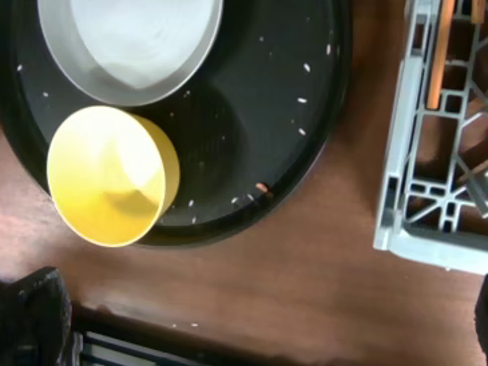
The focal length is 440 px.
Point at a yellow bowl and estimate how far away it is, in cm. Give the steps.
Position in the image: (111, 152)
Edge pixels: (57, 132), (160, 214)
Span in pixels = √((160 - 57)² + (214 - 132)²) = 132 px
Real span ≈ 11.6 cm
Depth = focal length · real span / span in pixels = 440 · 11.6 / 132 = 38.7 cm
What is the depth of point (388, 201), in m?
0.251
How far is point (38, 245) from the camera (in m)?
0.468
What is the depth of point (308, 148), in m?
0.349
